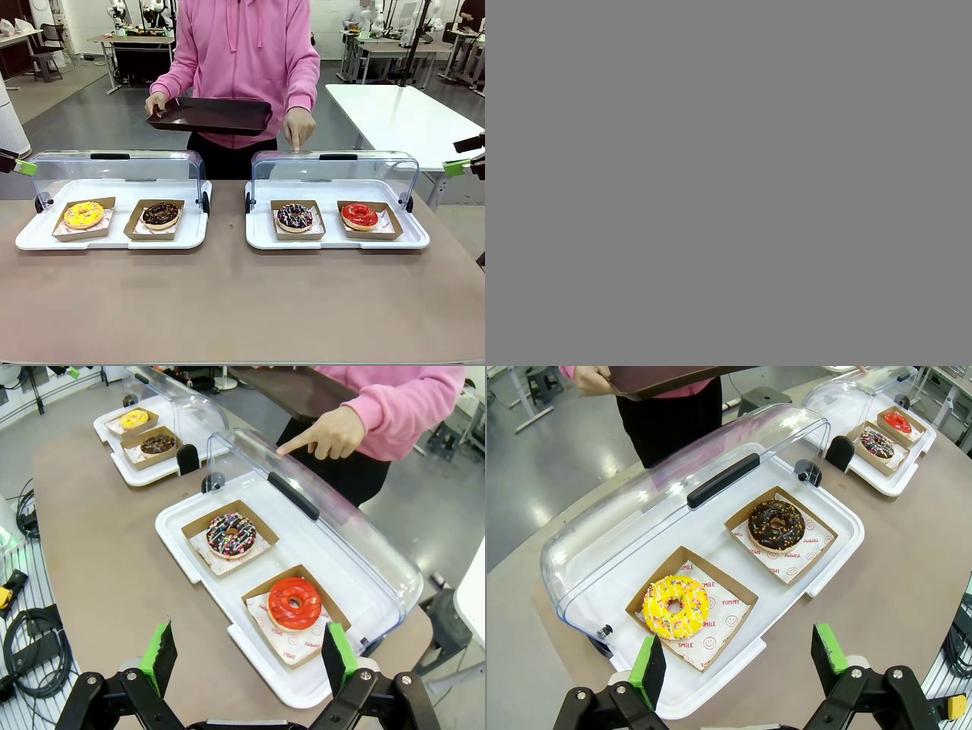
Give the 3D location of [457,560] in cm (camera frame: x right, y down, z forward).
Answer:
(177.0, 5.5, 177.4)

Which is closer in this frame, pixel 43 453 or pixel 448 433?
pixel 43 453

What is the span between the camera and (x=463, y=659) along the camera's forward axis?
1286 mm

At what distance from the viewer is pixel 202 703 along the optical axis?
1.225 ft

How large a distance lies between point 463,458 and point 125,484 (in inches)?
163.59

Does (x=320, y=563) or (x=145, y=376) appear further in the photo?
(x=145, y=376)

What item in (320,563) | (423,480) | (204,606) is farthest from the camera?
(423,480)

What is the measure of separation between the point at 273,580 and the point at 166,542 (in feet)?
0.688

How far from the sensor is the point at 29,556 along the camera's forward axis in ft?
2.159

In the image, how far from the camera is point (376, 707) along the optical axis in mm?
86

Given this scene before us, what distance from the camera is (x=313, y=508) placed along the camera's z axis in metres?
0.334

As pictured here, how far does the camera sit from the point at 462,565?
5.761ft

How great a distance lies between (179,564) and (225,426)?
37.4 centimetres

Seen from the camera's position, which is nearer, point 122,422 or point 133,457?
point 133,457

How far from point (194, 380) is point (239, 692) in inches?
138.10

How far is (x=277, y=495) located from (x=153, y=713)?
591 millimetres

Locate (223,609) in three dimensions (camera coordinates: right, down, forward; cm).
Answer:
(-3.1, 9.1, 44.6)

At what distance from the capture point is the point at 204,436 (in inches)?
24.47

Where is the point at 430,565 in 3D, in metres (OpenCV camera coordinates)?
(1.407, 0.084, 1.729)

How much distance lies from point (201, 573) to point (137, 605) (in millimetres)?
131

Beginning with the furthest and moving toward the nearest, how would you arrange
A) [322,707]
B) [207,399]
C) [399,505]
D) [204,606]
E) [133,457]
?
[399,505], [133,457], [207,399], [204,606], [322,707]

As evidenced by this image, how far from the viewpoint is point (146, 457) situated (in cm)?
66.6

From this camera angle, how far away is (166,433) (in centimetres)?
72.0
